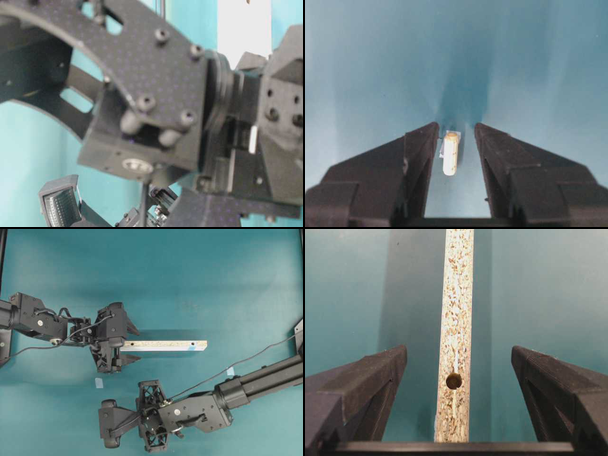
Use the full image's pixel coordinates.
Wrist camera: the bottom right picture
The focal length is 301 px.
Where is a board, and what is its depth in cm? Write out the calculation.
Location: (456, 300)
Endpoints: (440, 334), (471, 335)
Apparent size = √((471 - 440)² + (335 - 334)²) = 31 px
Real size ≈ 1.4 cm
Depth = focal length · real size / apparent size = 301 · 1.4 / 31 = 13.6 cm
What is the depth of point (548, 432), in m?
0.12
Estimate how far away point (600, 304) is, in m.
0.20
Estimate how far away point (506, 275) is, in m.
0.21
